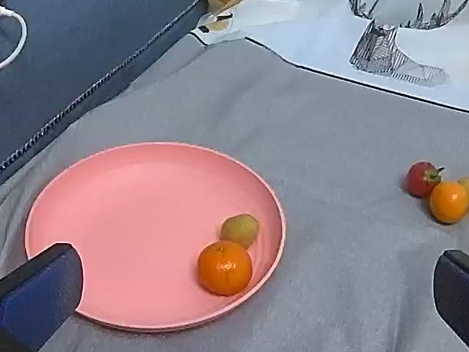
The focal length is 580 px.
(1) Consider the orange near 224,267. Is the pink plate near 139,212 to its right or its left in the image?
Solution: left
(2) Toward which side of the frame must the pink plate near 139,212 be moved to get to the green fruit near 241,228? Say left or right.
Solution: right
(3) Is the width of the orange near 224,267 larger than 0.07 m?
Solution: no
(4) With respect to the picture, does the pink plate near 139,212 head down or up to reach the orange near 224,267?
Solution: down
